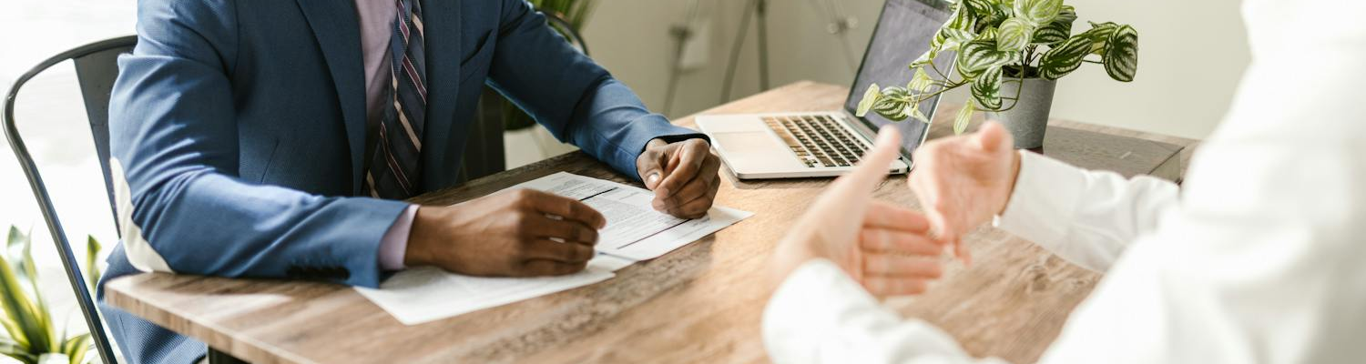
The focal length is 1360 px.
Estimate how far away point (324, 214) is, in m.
1.02
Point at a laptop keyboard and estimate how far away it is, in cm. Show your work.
Position in the image: (817, 139)
Endpoints: (764, 119), (861, 156)
Size in the image = √((861 − 764)² + (156 − 119)²) = 104 px
Actual size ≈ 11.0 cm
Depth = focal length × actual size / size in the image = 1360 × 11.0 / 104 = 143.8 cm
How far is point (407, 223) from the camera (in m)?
1.01
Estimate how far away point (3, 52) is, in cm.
167.7
